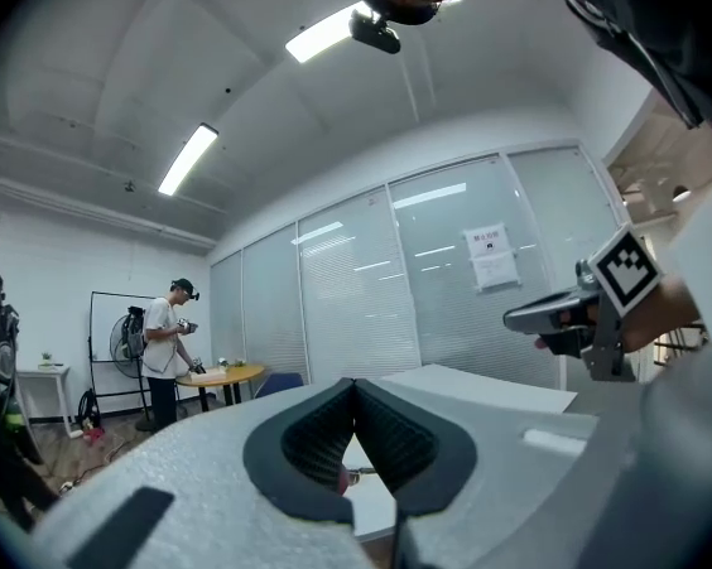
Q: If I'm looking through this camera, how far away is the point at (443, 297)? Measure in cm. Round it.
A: 138 cm
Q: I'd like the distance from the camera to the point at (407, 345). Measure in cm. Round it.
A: 145 cm
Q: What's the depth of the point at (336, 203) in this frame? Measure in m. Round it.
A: 1.88 m
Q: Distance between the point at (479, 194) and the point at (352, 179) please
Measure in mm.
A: 1219 mm
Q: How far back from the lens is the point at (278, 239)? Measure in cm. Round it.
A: 218 cm
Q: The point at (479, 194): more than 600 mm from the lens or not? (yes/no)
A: yes
